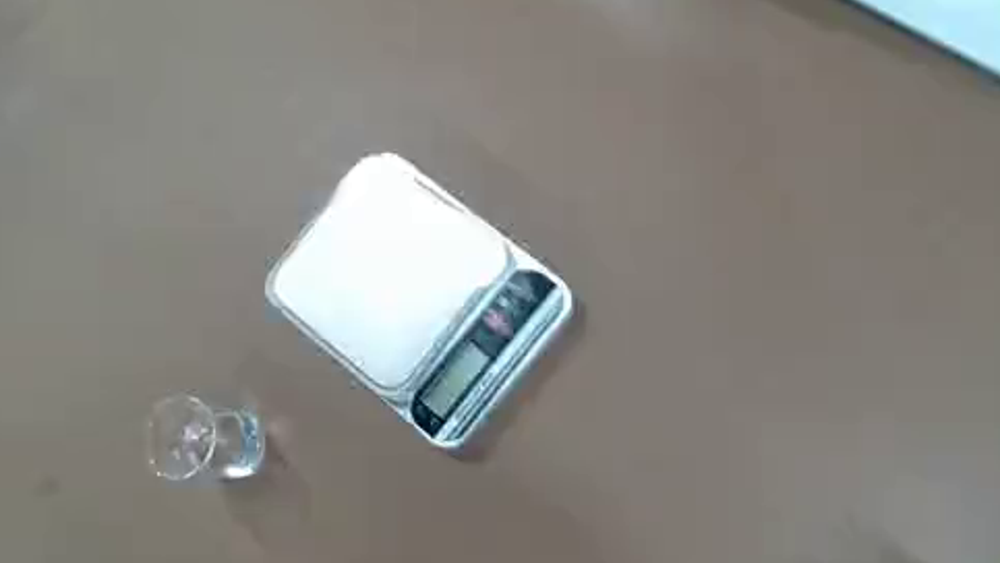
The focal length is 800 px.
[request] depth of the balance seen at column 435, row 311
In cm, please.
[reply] About 57.4 cm.
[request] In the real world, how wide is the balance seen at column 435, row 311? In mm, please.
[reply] About 196 mm.
